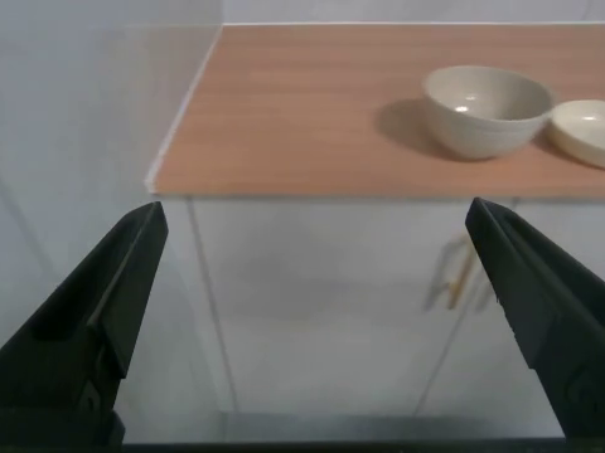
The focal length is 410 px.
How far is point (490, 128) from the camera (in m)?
0.424
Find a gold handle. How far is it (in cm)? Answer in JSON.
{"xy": [456, 287], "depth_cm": 57.3}
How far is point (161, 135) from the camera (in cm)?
49.8
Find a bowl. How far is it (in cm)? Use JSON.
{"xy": [487, 106], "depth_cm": 52.5}
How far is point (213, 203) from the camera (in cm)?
47.6
